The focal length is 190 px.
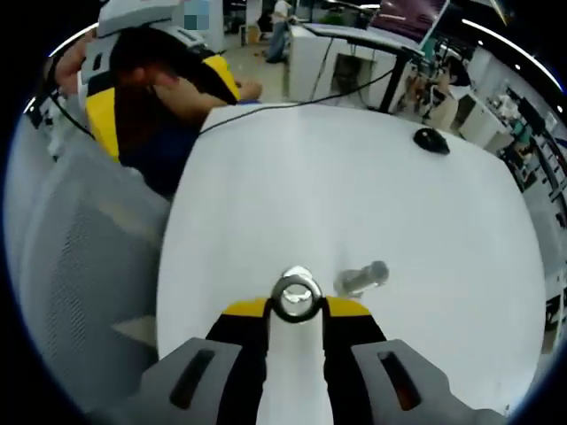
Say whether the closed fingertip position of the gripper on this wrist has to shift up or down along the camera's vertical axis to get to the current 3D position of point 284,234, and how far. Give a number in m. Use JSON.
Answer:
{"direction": "up", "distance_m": 0.042}

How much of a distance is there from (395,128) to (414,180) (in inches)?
5.83

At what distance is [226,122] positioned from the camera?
0.952 feet

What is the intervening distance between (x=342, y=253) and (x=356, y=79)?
2240mm

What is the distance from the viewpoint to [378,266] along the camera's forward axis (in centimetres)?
12.0

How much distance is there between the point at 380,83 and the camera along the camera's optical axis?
1384 mm

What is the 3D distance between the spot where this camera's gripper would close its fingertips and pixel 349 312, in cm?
5.3

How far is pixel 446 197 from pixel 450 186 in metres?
0.04

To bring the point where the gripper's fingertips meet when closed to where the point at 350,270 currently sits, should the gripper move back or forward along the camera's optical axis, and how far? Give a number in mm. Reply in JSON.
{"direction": "forward", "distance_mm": 56}

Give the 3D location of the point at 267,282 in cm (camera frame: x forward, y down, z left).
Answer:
(17.7, 6.5, 2.3)

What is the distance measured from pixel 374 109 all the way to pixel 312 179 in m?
1.98

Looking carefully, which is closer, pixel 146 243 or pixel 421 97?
pixel 146 243

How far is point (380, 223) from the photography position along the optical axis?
0.21 metres

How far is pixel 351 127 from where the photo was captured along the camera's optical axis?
306 mm

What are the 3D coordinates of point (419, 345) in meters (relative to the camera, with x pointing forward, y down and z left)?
(0.138, 0.149, -0.149)

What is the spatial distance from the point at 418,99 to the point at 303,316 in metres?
2.26

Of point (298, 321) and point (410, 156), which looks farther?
point (410, 156)

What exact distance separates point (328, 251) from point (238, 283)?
9.9 centimetres

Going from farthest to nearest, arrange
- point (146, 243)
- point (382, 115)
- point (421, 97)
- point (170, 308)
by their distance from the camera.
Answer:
point (421, 97), point (382, 115), point (146, 243), point (170, 308)

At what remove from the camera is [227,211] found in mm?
214

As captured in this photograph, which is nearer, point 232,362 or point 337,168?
point 232,362

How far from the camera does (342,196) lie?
9.05 inches

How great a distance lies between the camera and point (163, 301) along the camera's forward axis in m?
0.16

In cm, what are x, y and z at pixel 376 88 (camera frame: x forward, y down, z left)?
(144.5, -131.5, -89.1)

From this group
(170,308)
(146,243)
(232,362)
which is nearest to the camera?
(232,362)

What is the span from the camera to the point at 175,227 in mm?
201

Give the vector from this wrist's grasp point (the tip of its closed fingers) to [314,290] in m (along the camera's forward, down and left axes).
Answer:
(0.001, -0.008, -0.014)
